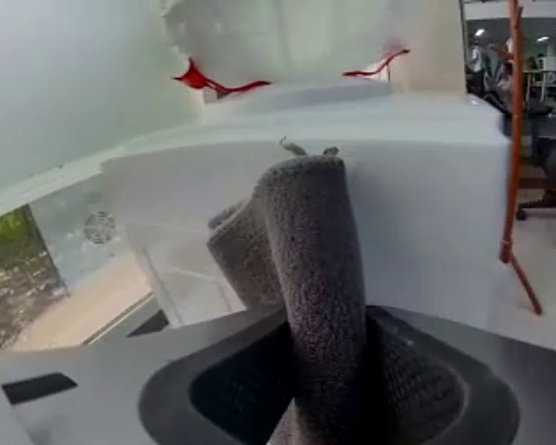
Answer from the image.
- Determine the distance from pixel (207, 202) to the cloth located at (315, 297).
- Measured point to point, pixel (207, 202) and the cloth located at (315, 297) are 101 mm apart.
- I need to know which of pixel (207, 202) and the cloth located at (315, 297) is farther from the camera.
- Between pixel (207, 202) and the cloth located at (315, 297), the one lying at greater depth is pixel (207, 202).
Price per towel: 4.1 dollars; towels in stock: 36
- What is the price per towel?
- 4.1 dollars
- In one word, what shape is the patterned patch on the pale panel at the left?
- Round
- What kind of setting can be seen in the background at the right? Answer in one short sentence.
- It is an indoor room that looks like an office.
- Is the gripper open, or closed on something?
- Closed on a grey cloth
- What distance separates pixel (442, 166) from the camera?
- Seen from the camera, pixel (442, 166) lies at a depth of 88 mm.
